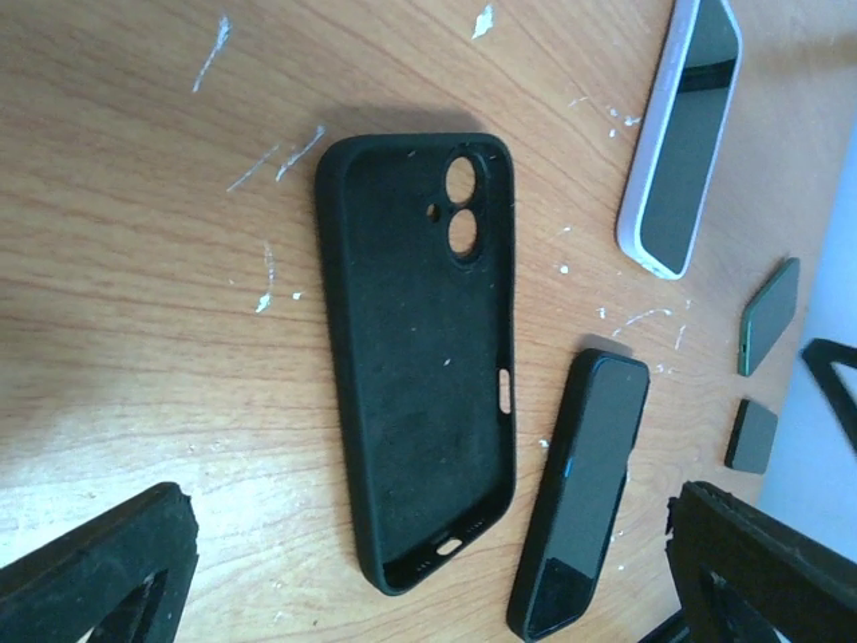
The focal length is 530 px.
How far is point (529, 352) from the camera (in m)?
0.23
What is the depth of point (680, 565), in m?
0.09
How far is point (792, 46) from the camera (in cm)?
42.2
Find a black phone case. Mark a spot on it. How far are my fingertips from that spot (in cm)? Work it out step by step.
Where the fingertips would meet: pixel (431, 515), depth: about 9.5 cm
Black phone case: pixel (418, 311), depth: about 17.2 cm
Forward = object depth - fingertip depth = 17.2 - 9.5 = 7.7 cm
Right of the fingertips: about -0.3 cm
Down from the fingertips: about -3.9 cm
Distance = sqrt(forward^2 + right^2 + down^2) = sqrt(7.7^2 + (-0.3)^2 + (-3.9)^2) = 8.6 cm
